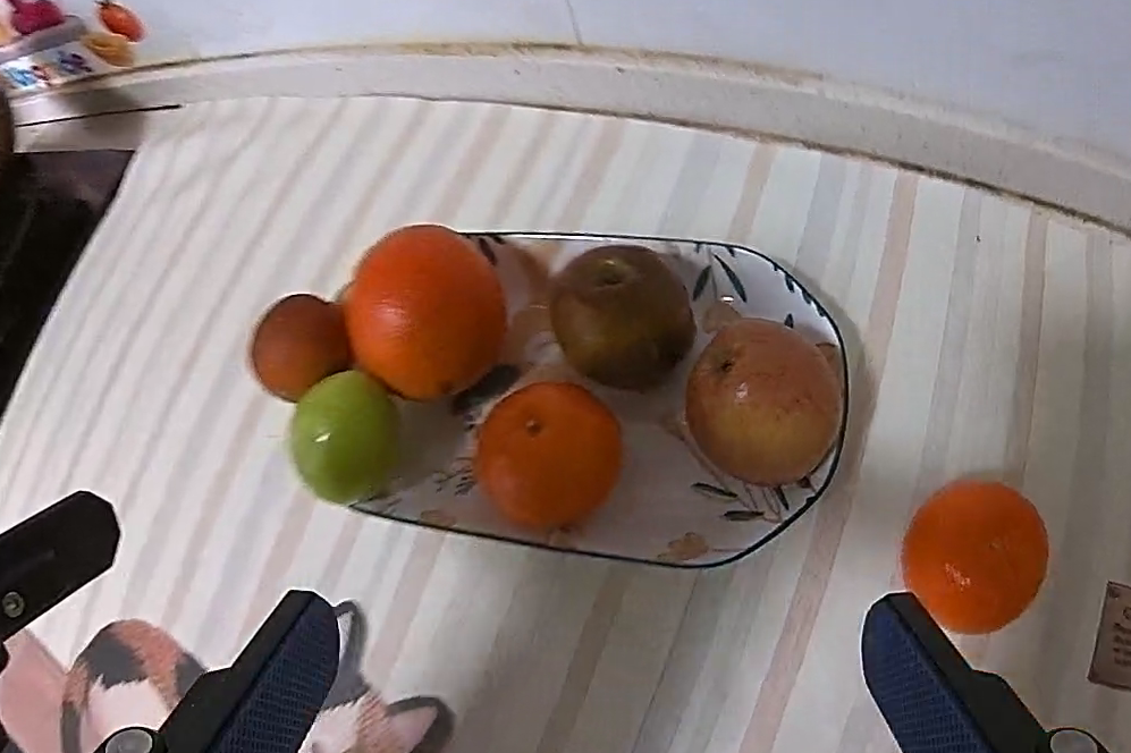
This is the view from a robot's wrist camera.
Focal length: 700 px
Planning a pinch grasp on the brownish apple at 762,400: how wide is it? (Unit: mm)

64mm

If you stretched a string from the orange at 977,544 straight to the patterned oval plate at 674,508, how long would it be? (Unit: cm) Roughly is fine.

14cm

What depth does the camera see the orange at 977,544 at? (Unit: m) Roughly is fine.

0.25m

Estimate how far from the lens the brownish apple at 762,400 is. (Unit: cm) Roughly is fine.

26cm

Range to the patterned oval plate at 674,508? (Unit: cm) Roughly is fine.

32cm

